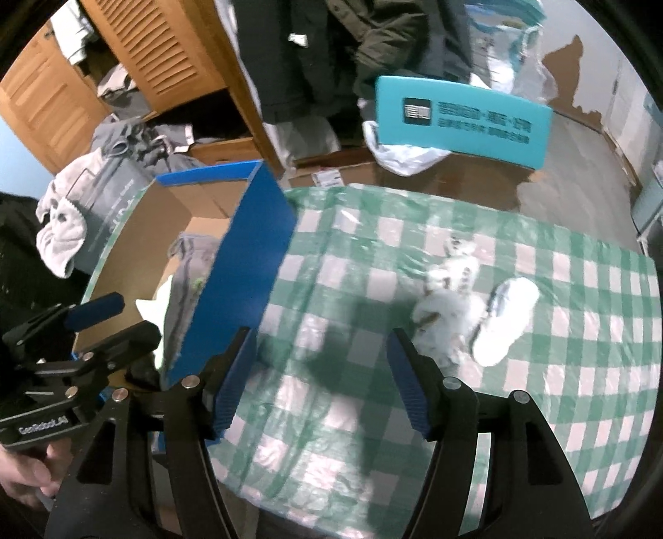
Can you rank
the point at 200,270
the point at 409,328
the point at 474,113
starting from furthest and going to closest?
1. the point at 474,113
2. the point at 200,270
3. the point at 409,328

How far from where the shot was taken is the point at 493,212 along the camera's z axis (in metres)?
0.255

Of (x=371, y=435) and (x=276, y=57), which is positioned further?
(x=276, y=57)

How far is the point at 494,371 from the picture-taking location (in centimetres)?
20.6

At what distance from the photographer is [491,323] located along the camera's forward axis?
0.203 metres

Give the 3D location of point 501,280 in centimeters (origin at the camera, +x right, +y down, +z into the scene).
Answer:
(20.7, 1.4, 24.0)

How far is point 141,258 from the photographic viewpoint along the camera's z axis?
0.331m

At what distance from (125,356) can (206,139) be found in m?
1.032

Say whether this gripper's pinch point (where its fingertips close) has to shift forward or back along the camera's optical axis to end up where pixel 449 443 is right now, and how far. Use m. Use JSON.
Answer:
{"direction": "back", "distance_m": 0.080}

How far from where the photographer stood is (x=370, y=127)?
443mm

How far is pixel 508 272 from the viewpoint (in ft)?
0.784

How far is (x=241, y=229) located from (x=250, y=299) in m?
0.076

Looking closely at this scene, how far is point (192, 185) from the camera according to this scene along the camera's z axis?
0.325 meters

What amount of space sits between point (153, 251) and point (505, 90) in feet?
2.261

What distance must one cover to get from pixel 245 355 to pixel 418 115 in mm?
458

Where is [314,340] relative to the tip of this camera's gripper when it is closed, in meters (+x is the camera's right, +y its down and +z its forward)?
(-0.007, 0.037, 0.123)

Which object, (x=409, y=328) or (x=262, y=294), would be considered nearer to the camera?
(x=409, y=328)

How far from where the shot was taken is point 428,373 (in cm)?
7.9

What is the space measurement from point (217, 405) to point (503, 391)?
27.1cm

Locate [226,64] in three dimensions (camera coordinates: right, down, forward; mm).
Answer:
(-269, -576, 516)

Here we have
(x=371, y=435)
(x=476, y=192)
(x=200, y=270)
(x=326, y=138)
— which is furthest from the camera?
(x=326, y=138)

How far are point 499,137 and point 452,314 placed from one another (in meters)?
0.372

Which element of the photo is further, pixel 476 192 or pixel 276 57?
pixel 476 192

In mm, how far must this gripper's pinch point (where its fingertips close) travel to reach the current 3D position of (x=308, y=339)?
129

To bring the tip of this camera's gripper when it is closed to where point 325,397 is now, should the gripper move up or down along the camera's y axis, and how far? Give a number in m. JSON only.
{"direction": "down", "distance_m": 0.091}

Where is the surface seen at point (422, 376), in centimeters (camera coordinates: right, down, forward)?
(3.5, 3.7, 7.8)

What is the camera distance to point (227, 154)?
0.845 m
